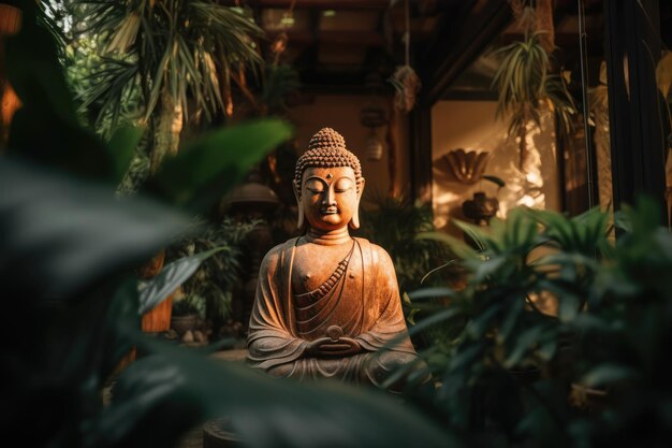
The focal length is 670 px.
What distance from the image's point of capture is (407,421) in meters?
0.61

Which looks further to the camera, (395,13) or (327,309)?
(395,13)

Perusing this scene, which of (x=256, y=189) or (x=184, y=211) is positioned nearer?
(x=184, y=211)

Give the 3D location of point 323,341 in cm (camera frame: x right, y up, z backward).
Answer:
(-4, -39, -222)

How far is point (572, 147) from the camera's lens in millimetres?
4297

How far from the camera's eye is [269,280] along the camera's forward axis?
2414mm

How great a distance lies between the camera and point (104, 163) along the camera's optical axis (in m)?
0.73

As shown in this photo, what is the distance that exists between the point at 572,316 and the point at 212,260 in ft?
15.4

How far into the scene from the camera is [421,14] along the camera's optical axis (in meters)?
5.02

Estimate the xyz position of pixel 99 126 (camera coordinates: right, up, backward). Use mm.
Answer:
(-1486, 613, -4195)

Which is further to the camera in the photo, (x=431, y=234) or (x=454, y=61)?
(x=454, y=61)

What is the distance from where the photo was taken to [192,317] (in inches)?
203

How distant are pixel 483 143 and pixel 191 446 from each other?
439cm

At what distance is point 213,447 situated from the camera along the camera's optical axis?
2078 mm

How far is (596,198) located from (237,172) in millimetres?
2723

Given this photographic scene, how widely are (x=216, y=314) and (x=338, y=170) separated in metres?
3.41

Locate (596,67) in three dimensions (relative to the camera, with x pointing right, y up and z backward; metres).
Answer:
(1.26, 0.76, -3.23)

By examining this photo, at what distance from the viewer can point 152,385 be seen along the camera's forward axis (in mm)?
780

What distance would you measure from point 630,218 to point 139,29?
3.60 meters

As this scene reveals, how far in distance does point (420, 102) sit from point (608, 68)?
3.57 m

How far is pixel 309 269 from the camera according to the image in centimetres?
238

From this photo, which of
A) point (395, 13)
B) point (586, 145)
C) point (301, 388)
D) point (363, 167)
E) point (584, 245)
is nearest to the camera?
point (301, 388)

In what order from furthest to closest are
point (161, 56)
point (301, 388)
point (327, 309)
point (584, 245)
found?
1. point (161, 56)
2. point (327, 309)
3. point (584, 245)
4. point (301, 388)
